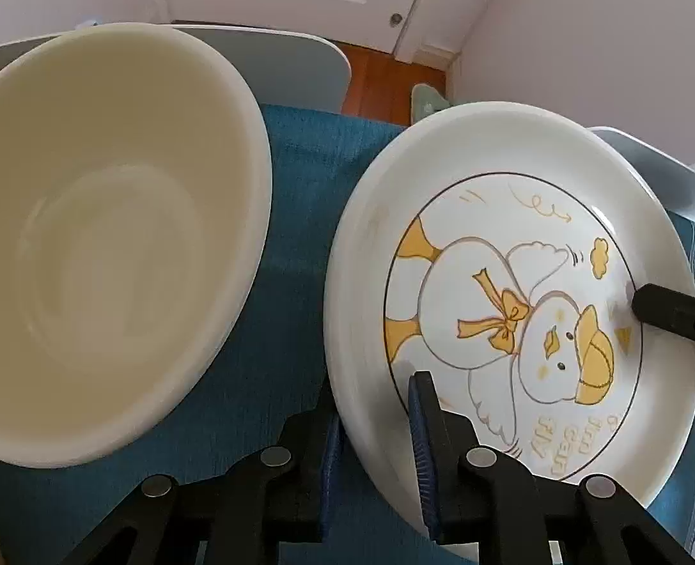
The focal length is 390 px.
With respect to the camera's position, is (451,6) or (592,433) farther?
(451,6)

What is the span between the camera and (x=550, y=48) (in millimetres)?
591

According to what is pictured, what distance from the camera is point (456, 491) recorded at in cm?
6.6

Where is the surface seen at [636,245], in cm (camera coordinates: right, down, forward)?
(13.6, -1.9, 14.7)

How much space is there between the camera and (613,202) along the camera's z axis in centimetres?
14.7

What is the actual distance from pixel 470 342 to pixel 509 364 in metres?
0.018

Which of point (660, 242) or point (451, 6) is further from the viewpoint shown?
point (451, 6)

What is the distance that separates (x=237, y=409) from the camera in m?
0.121

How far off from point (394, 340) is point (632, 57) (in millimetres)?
562

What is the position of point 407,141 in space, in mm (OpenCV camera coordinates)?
(19, -46, 121)

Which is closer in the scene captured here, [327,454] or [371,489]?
[327,454]

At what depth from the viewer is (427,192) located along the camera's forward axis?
138 mm

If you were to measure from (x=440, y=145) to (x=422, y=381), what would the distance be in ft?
0.265

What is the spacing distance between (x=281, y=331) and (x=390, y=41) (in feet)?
4.190

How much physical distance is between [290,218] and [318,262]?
0.020m

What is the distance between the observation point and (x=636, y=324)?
5.60 inches

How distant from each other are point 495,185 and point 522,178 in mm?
14

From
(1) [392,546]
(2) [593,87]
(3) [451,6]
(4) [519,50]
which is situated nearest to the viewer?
(1) [392,546]

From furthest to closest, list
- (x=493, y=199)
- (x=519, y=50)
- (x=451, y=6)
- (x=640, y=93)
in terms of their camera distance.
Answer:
(x=451, y=6) > (x=519, y=50) > (x=640, y=93) > (x=493, y=199)

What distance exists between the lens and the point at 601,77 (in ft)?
1.447

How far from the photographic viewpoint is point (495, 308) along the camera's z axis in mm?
139

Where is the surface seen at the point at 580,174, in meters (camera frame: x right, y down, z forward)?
(0.103, -0.049, 0.147)

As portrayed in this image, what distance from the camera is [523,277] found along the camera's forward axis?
143mm
